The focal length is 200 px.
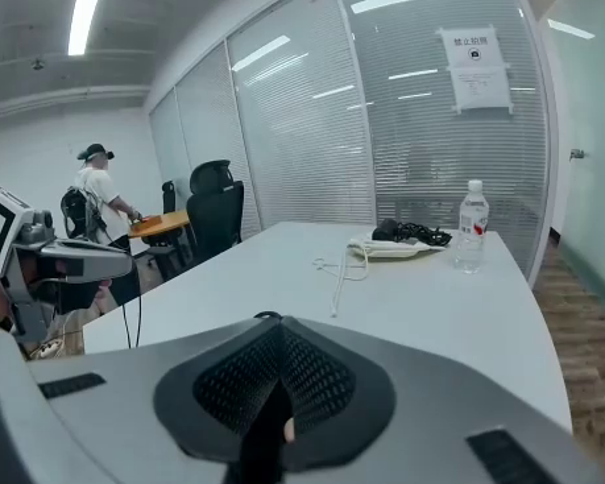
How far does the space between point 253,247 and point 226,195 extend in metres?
0.433

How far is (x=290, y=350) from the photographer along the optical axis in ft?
0.317

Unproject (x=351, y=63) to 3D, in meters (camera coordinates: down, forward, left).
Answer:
(-1.087, 0.947, -0.329)

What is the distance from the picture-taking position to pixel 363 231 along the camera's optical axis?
32.03 inches

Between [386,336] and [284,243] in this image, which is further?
[284,243]

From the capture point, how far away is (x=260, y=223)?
1930mm

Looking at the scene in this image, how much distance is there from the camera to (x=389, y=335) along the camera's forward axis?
341 millimetres

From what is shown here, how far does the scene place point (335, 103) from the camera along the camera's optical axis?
3.665 feet

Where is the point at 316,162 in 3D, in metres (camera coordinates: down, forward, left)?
(-0.570, 1.369, -0.111)

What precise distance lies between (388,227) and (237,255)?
0.562 m

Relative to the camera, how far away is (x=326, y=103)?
114.3 centimetres

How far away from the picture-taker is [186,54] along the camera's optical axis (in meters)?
1.471

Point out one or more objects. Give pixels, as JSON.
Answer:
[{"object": "dark cord", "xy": [247, 458]}]

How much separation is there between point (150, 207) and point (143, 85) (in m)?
2.031

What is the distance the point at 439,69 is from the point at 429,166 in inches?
22.10

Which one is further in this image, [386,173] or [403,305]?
[386,173]

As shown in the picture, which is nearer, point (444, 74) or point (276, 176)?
point (444, 74)

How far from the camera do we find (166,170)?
8.551 feet
